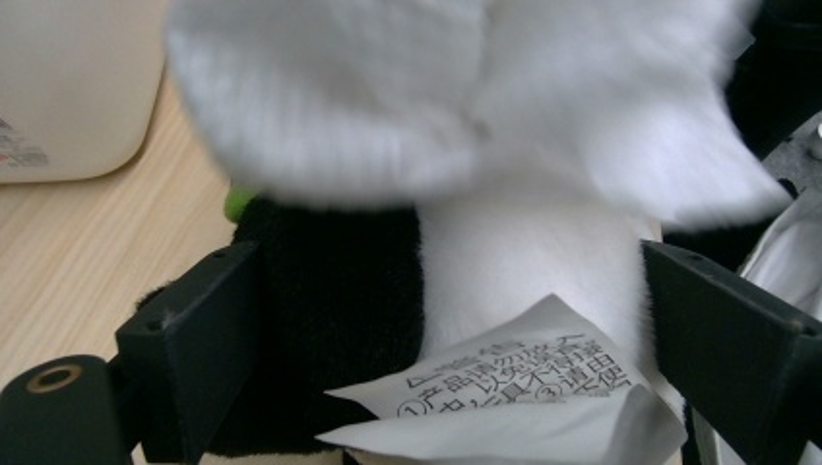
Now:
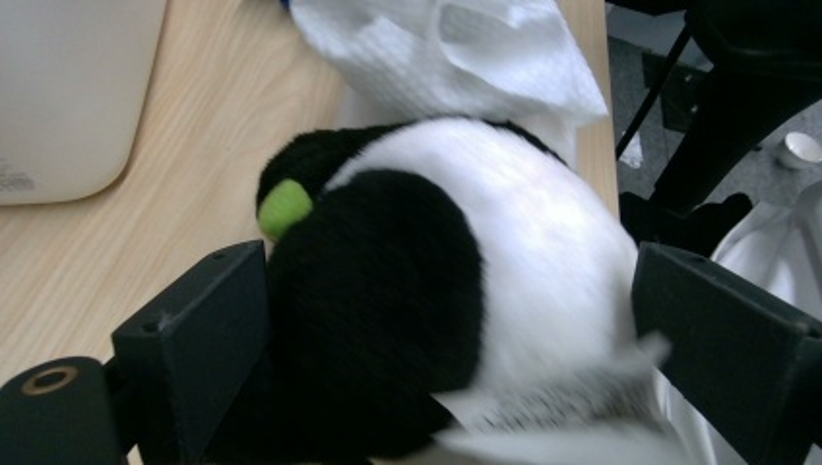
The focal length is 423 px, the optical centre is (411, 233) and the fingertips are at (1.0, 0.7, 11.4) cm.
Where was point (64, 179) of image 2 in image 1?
[81, 154]
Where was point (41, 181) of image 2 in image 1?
[56, 156]
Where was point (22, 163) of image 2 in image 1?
[37, 136]
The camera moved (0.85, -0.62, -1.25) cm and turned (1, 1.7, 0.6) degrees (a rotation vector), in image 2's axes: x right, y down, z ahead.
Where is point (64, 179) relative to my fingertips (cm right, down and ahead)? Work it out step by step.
Same point in image 1: (81, 154)
Lens distortion: small
With the camera's turn undone = (81, 154) rotated by (-1, -1.7, -0.6) degrees = (61, 163)
Shift in y = 163 − 179 = -16 px
Pixels from centre = 163 − 233 = -70 px
Depth = (focal length × move down − pixels from centre × move ahead) ÷ shift = (423 × (-0.62) − (-70) × (-1.25)) ÷ (-16) = (-262.26 − 87.5) ÷ (-16) = -349.76 ÷ (-16) = 21.9 cm
Right of the camera ≈ -18.2 cm
Down from the camera ≈ -2.8 cm
Offset = (right, down, depth) − fingertips = (-18.2, -2.8, 21.9) − (1.0, 0.7, 11.4) = (-19.2, -3.5, 10.5) cm
If I closed now, would that point be between the fingertips? no
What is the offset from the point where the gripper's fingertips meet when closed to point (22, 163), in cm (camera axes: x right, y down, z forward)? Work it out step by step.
Same point in image 1: (37, 136)
Lens distortion: small
With the camera's turn undone = (37, 136) rotated by (-1, -1.7, -0.6) degrees = (15, 145)
Shift in y = 145 − 163 = -18 px
Pixels from centre = 145 − 233 = -88 px
Depth = (focal length × move down − pixels from centre × move ahead) ÷ shift = (423 × (-0.62) − (-88) × (-1.25)) ÷ (-18) = (-262.26 − 110) ÷ (-18) = -372.26 ÷ (-18) = 20.7 cm
Right of the camera ≈ -19.3 cm
Down from the camera ≈ -3.4 cm
Offset = (right, down, depth) − fingertips = (-19.3, -3.4, 20.7) − (1.0, 0.7, 11.4) = (-20.3, -4.1, 9.3) cm
If I closed now, would that point be between the fingertips? no
